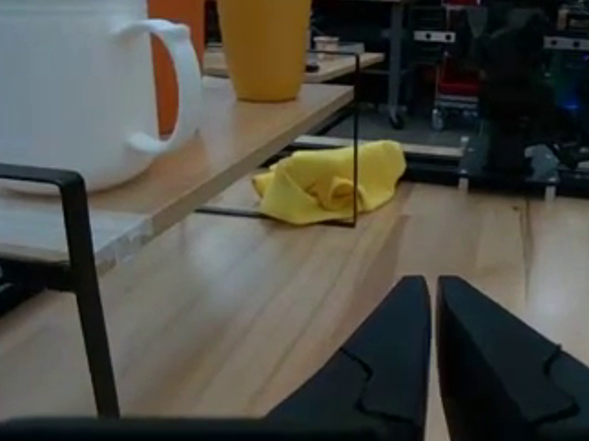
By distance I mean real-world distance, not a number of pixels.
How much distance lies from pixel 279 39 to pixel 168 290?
0.23 meters

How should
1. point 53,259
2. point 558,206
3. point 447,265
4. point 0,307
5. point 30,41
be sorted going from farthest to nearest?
1. point 558,206
2. point 447,265
3. point 0,307
4. point 30,41
5. point 53,259

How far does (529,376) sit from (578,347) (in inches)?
15.71

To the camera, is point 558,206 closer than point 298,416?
No

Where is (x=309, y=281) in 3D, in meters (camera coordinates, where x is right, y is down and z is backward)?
(0.014, 0.053, -0.523)

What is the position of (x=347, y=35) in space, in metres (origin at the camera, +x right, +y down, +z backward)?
(0.333, -1.148, -3.631)

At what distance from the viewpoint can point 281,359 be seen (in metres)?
0.42

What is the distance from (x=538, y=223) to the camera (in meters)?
0.63

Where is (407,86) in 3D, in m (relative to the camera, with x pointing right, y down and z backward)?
(0.707, -0.837, -3.608)

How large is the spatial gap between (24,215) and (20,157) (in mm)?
27

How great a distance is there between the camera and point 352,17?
3.59m

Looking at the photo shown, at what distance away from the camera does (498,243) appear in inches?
22.86

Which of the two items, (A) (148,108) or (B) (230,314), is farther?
(B) (230,314)

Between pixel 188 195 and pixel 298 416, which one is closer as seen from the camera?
pixel 298 416

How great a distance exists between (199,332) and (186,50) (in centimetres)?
24.9

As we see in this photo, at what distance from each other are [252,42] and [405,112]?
325.4 cm

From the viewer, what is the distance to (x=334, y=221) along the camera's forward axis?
649 millimetres

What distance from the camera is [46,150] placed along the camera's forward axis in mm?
279

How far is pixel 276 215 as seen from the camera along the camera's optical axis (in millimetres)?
651

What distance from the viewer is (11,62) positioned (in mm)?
267

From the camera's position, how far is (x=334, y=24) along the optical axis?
11.911ft

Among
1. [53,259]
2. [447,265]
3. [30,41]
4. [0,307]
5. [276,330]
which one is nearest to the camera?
[53,259]

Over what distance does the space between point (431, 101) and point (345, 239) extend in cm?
339.8
